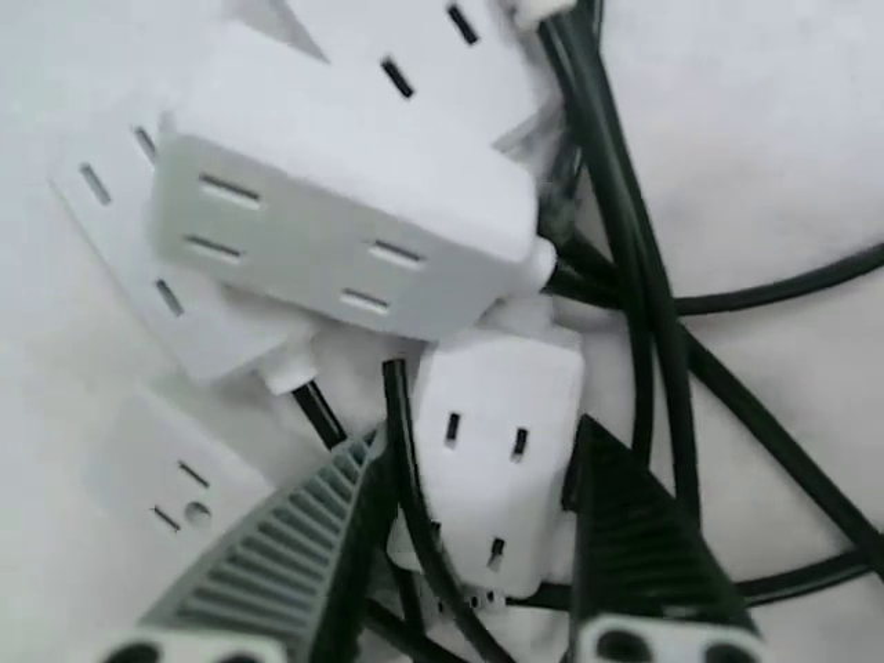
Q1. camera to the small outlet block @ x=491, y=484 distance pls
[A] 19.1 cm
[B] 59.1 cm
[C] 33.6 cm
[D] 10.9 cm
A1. D

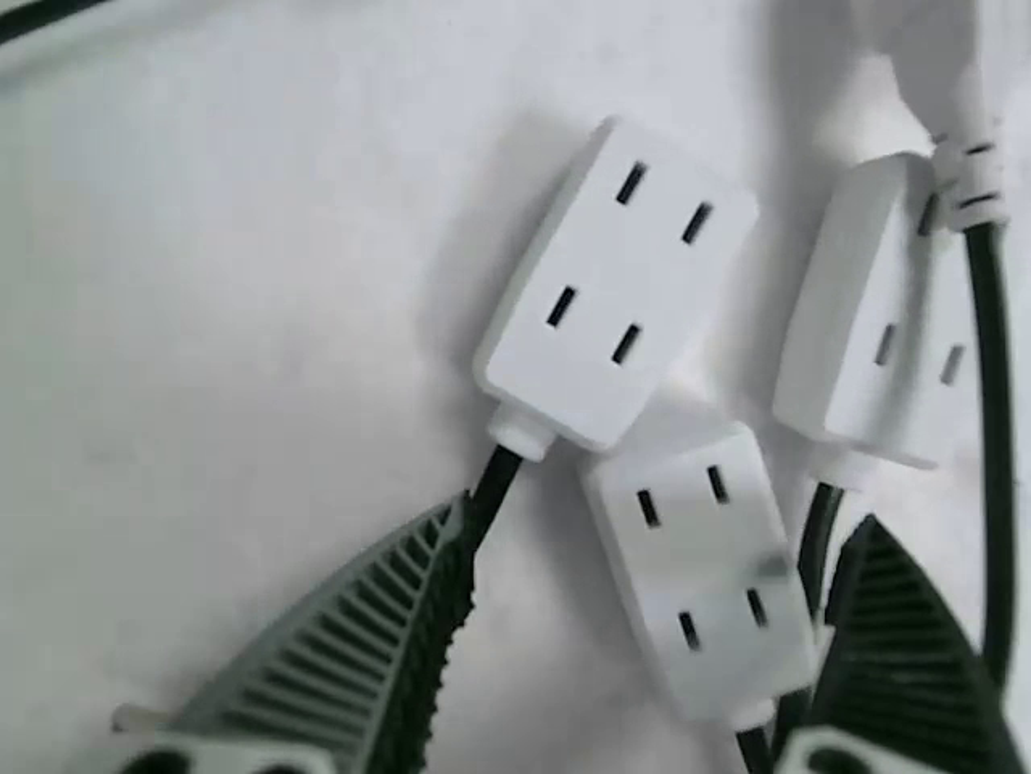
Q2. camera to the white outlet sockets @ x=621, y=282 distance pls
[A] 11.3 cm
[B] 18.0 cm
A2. A

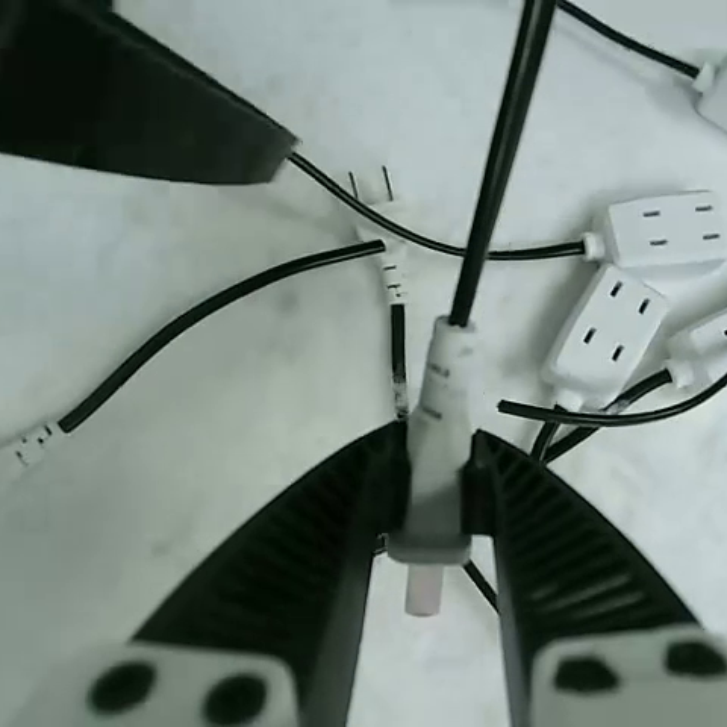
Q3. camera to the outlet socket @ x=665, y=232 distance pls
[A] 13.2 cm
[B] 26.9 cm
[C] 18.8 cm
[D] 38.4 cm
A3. B

